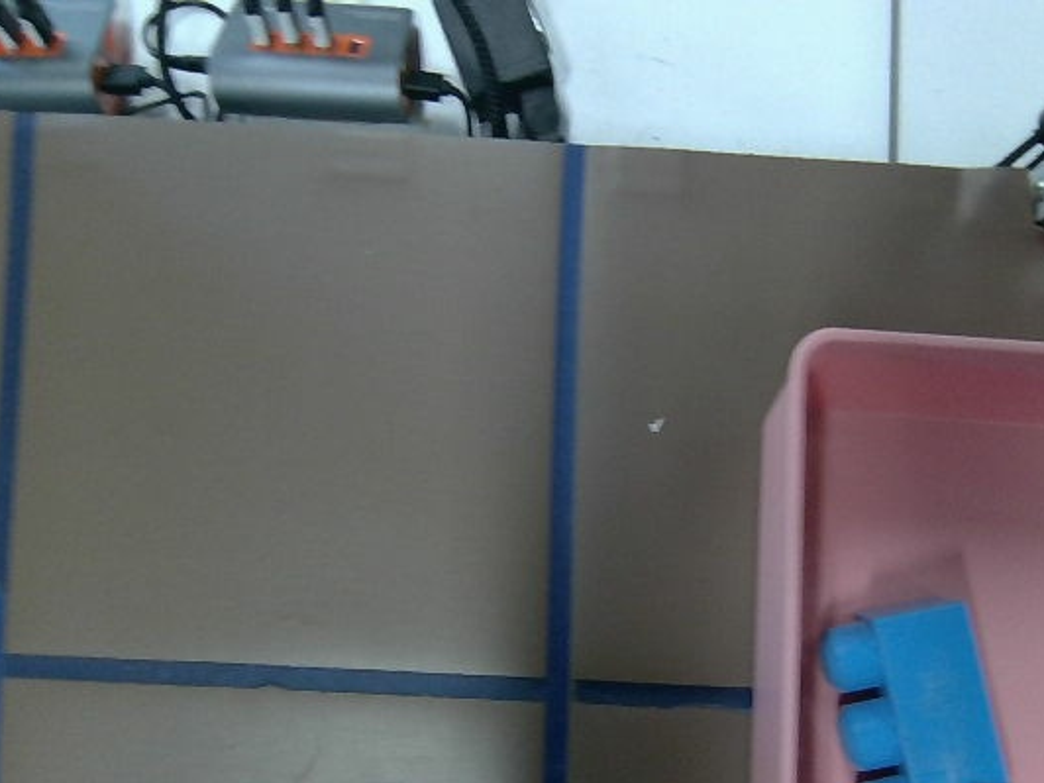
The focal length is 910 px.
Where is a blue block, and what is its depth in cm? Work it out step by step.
Location: (927, 725)
Endpoints: (845, 748), (992, 713)
Size in pixels = √((992 - 845)² + (748 - 713)²) = 151 px
Real size ≈ 5.8 cm
Distance from the camera = focal length × real size / size in pixels = 910 × 5.8 / 151 = 35.0 cm
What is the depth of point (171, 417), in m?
0.393
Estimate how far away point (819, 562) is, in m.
0.392
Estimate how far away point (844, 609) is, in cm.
39.2
